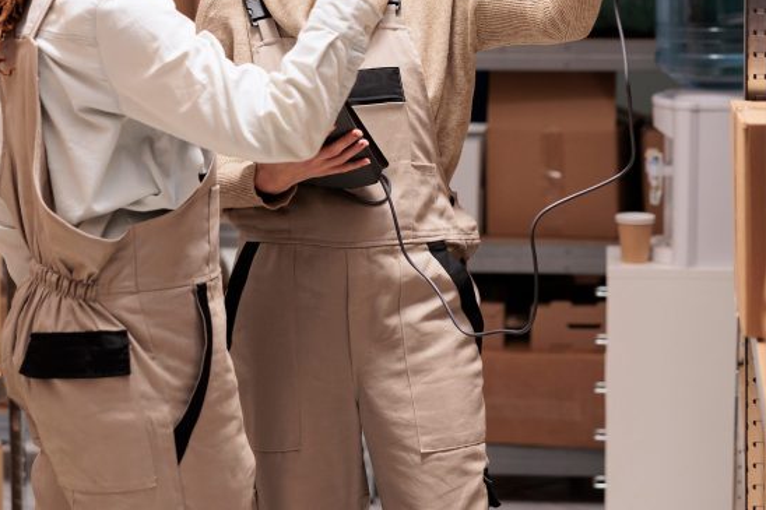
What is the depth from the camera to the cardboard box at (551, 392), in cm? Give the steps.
Edge pixels: (485, 398), (604, 398)
Actual size across the line of sight ≈ 34.3 cm
Size in pixels = 604 - 485 = 119 px
Focal length ≈ 1550 px
Depth = focal length * actual size / size in pixels = 1550 * 34.3 / 119 = 446.8 cm
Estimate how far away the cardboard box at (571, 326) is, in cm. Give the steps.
Edge pixels: (533, 325), (604, 325)
Actual size across the line of sight ≈ 20.6 cm
Size in pixels = 604 - 533 = 71 px
Depth = focal length * actual size / size in pixels = 1550 * 20.6 / 71 = 449.7 cm
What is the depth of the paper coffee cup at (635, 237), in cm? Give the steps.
Edge pixels: (635, 211), (635, 263)
Actual size across the line of sight ≈ 12.9 cm
Size in pixels = 263 - 211 = 52 px
Depth = focal length * actual size / size in pixels = 1550 * 12.9 / 52 = 384.5 cm
